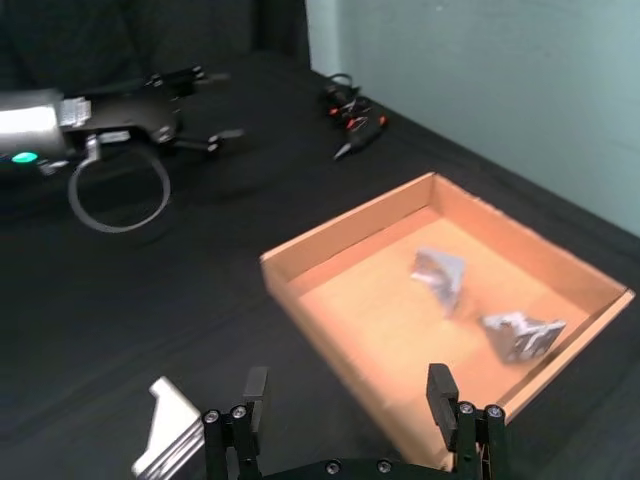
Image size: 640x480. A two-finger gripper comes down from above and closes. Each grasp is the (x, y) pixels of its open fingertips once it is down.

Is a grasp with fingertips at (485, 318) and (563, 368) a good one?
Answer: No

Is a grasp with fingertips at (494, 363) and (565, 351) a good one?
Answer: No

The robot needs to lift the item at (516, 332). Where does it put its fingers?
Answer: [[487, 347], [558, 339]]

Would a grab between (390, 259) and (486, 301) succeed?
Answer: Yes

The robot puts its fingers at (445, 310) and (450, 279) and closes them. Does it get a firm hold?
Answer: No

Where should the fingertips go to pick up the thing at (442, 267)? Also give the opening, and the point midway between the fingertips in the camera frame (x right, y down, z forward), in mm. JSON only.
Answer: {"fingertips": [[422, 294], [467, 276]], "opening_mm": 47, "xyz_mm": [107, 37, 335]}

